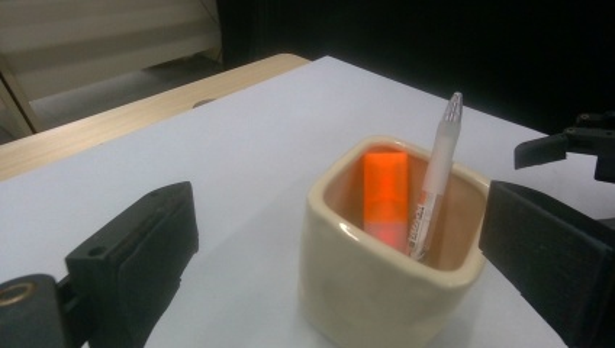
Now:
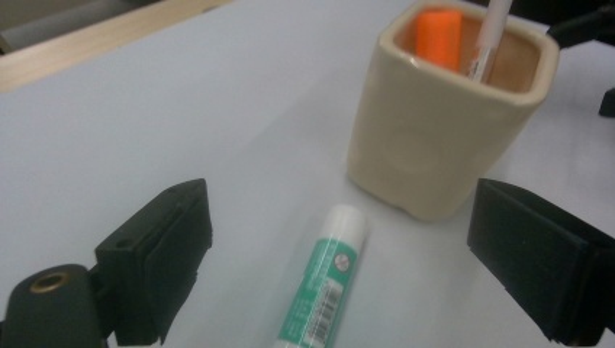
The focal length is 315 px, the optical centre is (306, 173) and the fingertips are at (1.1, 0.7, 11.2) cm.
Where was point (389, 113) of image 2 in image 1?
[324, 267]
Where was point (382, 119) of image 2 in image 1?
[318, 270]
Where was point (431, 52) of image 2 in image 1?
[377, 196]
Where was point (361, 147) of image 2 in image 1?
[306, 286]
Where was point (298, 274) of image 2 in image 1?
out of view
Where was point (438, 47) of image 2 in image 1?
[385, 189]
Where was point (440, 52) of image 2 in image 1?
[386, 195]
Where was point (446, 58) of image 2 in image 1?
[393, 199]
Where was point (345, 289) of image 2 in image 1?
out of view
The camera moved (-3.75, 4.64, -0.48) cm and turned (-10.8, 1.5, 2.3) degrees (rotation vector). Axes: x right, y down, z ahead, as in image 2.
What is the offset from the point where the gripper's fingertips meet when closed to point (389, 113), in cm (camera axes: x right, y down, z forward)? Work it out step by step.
In image 1: (324, 267)
Lens distortion: small
Without the rotation = (324, 267) rotated by (10.8, -1.5, -2.3) degrees = (318, 204)
Disparity in y = 204 − 113 = 91 px
Pixels from centre = 204 − 173 = 31 px
Depth = (focal length × move down − pixels from centre × move ahead) / disparity = (315 × 4.64 − 31 × (-0.48)) / 91 = (1461.6 − (-14.88)) / 91 = 1476.48 / 91 = 16.2 cm
Right of the camera = (x − centre x) × depth / focal length = (389 − 306) × 16.2 / 315 = 4.3 cm
Down from the camera = (y − centre y) × depth / focal length = (113 − 173) × 16.2 / 315 = -3.1 cm
Offset = (right, down, depth) − fingertips = (4.3, -3.1, 16.2) − (1.1, 0.7, 11.2) = (3.2, -3.8, 5.0) cm
Between the fingers? no
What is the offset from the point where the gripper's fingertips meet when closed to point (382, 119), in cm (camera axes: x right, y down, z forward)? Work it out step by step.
In image 1: (318, 270)
Lens distortion: small
Without the rotation = (318, 270) rotated by (10.8, -1.5, -2.3) degrees = (312, 207)
Disparity in y = 207 − 119 = 88 px
Pixels from centre = 207 − 173 = 34 px
Depth = (focal length × move down − pixels from centre × move ahead) / disparity = (315 × 4.64 − 34 × (-0.48)) / 88 = (1461.6 − (-16.32)) / 88 = 1477.92 / 88 = 16.8 cm
Right of the camera = (x − centre x) × depth / focal length = (382 − 306) × 16.8 / 315 = 4.1 cm
Down from the camera = (y − centre y) × depth / focal length = (119 − 173) × 16.8 / 315 = -2.9 cm
Offset = (right, down, depth) − fingertips = (4.1, -2.9, 16.8) − (1.1, 0.7, 11.2) = (3.0, -3.6, 5.6) cm
Between the fingers? no
